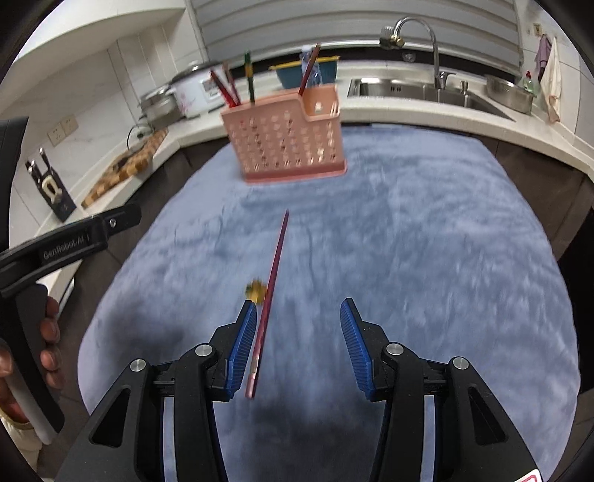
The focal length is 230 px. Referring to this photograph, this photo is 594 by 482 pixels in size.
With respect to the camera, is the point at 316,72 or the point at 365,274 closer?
the point at 365,274

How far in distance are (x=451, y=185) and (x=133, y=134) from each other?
143.0 cm

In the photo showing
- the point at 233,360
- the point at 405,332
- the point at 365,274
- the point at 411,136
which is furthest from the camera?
the point at 411,136

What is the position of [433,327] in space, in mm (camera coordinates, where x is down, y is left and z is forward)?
(70, -121, 173)

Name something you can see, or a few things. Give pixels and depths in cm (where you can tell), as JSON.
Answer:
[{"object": "blue basin", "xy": [289, 77], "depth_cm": 65.9}, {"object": "red chopstick", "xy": [268, 300], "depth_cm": 23.0}, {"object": "sink", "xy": [419, 91], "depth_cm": 71.4}, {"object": "faucet", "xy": [436, 59]}]

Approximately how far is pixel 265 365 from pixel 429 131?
0.571 metres

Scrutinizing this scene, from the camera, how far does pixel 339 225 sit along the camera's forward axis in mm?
279

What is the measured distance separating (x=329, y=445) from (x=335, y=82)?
3.214 feet

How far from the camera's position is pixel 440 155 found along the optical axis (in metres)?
0.343

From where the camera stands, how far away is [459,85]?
0.652m

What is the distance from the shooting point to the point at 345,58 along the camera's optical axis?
2.659ft

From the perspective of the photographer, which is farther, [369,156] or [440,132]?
[440,132]

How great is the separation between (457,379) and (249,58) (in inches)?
13.47

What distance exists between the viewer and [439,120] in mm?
424

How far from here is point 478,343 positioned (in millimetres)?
147

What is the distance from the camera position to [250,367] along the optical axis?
185 millimetres

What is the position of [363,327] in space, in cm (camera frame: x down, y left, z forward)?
(3.3, -2.7, 9.0)

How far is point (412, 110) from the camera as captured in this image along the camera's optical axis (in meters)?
0.431
